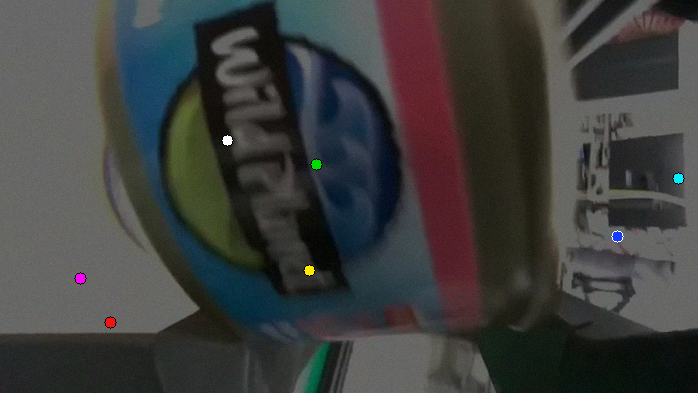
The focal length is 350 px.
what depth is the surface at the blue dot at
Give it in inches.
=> approx. 107.3 in
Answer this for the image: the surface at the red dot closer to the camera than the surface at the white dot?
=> nope
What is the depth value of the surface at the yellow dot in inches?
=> approx. 2.4 in
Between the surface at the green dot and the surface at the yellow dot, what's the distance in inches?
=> approx. 0.7 in
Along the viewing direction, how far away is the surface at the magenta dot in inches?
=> approx. 8.6 in
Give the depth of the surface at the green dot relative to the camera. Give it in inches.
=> approx. 2.1 in
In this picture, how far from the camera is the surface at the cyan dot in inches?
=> approx. 102.9 in
